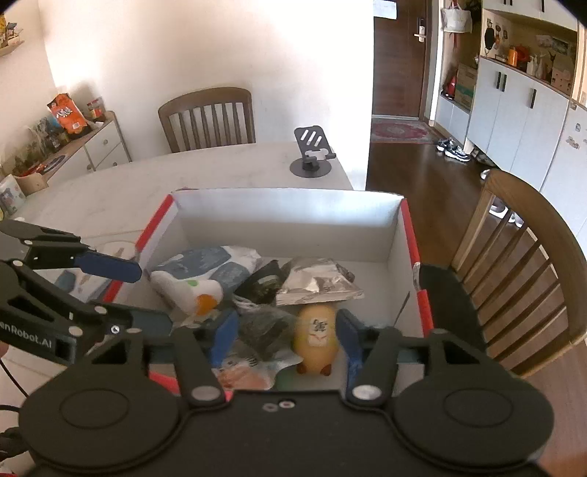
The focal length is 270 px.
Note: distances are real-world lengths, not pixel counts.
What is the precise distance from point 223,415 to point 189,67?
133.5 centimetres

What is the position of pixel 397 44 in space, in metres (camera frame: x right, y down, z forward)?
(1.104, -2.068, 1.993)

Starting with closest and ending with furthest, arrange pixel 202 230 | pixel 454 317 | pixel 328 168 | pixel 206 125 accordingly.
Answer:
pixel 202 230 → pixel 328 168 → pixel 454 317 → pixel 206 125

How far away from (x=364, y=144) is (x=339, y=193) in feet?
3.810

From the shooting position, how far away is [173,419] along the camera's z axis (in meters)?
0.045

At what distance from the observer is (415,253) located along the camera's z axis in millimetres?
222

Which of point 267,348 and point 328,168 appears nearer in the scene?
point 267,348

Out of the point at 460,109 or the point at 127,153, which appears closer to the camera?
the point at 127,153

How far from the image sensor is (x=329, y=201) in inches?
11.58

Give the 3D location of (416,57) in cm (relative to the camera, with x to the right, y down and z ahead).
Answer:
(133.4, -200.4, 207.1)

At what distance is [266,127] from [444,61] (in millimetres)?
2213

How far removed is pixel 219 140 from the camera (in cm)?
122.8

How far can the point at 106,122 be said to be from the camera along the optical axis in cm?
102.6

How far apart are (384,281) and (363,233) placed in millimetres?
67

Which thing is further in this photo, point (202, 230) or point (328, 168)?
point (328, 168)

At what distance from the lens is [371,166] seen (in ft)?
6.311

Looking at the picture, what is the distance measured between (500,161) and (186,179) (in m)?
2.155

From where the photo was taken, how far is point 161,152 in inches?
50.49

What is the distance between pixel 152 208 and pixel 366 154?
3.800 feet

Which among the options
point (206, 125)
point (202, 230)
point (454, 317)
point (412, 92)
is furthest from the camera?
point (412, 92)

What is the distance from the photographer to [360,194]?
0.281m

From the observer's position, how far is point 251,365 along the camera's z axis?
0.234m

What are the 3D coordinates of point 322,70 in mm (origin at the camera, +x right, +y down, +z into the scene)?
(154, -801, 1019)
